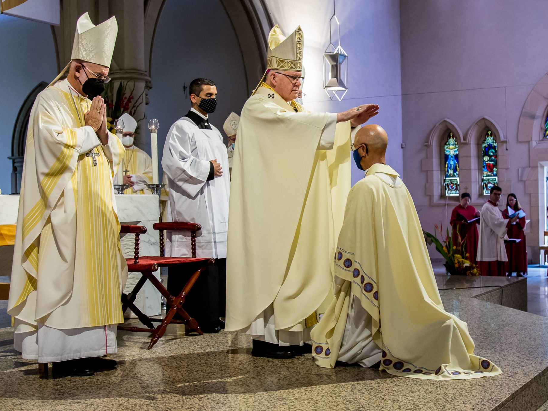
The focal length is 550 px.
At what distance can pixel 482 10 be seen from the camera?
274 inches

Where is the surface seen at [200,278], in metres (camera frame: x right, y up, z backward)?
(-0.49, -0.48, -3.69)

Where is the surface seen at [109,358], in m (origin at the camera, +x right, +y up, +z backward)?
(-0.87, -0.82, -2.95)

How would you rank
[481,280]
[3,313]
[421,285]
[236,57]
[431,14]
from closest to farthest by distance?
[421,285] → [3,313] → [481,280] → [431,14] → [236,57]

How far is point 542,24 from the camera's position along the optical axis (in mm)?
6848

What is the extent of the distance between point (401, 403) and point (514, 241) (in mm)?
5169

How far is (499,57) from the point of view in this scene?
6.84m

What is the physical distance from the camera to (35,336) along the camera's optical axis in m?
2.68

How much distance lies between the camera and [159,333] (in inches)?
125

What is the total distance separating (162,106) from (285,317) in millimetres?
9335

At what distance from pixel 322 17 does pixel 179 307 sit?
20.6 ft

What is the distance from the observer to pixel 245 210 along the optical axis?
2866 millimetres

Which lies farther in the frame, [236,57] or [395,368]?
[236,57]

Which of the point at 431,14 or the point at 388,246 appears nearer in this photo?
the point at 388,246

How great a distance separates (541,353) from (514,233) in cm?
383

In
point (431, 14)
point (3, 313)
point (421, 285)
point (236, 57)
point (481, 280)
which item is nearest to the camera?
point (421, 285)

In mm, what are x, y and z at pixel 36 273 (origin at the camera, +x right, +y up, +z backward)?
(-1110, -317, -2598)

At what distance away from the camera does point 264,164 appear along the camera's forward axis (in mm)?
2872

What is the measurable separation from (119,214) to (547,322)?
300 centimetres

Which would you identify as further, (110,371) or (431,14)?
(431,14)

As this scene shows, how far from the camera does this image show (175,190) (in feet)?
12.6

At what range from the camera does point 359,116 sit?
2.77m

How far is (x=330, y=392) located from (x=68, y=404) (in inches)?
41.7
